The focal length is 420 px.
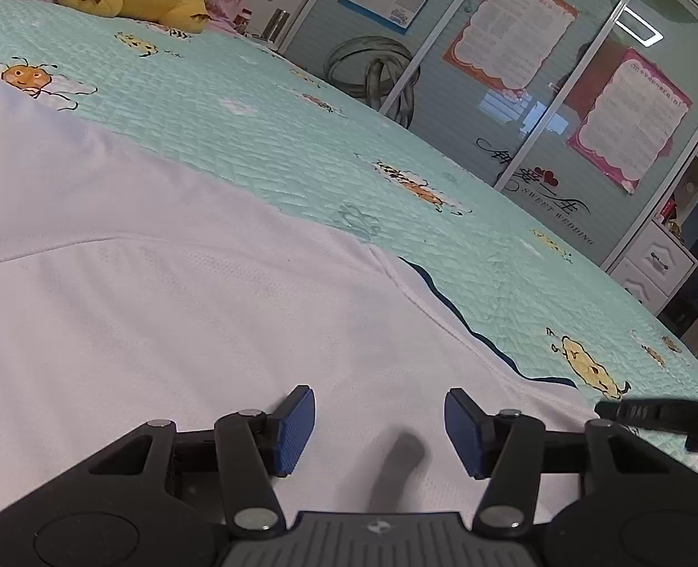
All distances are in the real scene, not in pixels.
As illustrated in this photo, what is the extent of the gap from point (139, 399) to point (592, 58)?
210.9cm

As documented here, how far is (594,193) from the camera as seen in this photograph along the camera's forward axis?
5.518ft

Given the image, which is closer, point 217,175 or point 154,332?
point 154,332

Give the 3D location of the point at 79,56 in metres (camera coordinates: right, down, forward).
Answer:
(-0.290, -0.240, 0.325)

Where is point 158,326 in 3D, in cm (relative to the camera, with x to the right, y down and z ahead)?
(-6.8, 1.5, 13.7)

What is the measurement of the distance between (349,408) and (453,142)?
192.6cm

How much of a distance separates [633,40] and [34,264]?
2220mm

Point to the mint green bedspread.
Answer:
(272,128)

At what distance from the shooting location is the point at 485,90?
173.5 centimetres

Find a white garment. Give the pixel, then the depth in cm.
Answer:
(132, 307), 13.6 cm

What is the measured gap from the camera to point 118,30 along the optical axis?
498 mm

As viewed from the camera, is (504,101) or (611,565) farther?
(504,101)

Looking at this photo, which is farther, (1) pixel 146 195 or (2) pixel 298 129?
(2) pixel 298 129

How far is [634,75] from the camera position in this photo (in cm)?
143.1

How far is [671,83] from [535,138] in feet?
2.61

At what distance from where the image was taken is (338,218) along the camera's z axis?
30.9 centimetres

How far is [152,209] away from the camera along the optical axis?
0.630 ft

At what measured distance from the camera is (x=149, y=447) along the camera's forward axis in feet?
0.27

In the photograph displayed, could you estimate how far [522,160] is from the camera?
5.791 ft
